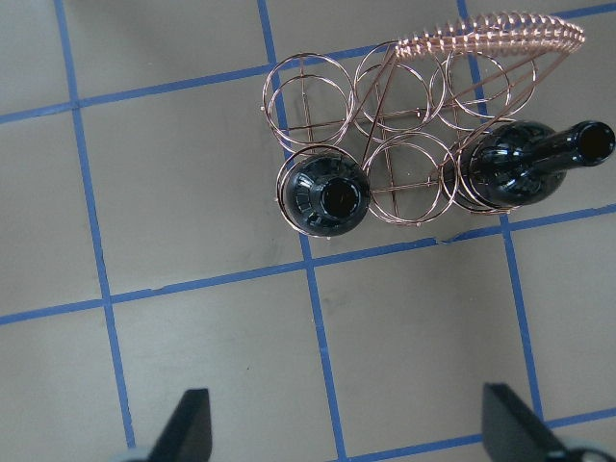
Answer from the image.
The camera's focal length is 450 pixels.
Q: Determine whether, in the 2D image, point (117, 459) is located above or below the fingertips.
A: below
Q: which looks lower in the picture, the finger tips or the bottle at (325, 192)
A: the finger tips
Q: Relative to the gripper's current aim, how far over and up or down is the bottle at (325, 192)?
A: left by 0.1 inches, up by 2.7 inches
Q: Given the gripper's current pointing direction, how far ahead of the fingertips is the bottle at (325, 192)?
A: 4.9 inches
